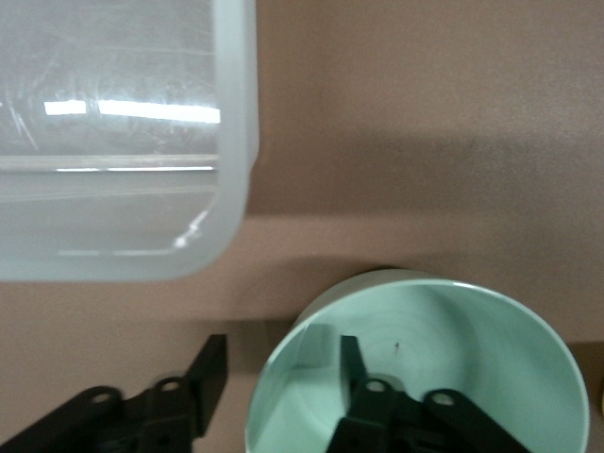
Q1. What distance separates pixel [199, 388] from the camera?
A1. 12.3 cm

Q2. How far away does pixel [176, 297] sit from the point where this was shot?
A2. 16.1 cm

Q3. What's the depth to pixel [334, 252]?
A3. 15.8 cm

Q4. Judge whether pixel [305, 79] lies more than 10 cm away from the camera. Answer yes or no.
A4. yes

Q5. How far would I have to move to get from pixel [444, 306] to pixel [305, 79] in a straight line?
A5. 11.4 cm

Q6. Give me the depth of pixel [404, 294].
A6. 16.2 cm

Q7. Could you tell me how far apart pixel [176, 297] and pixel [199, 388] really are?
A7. 4.9 cm

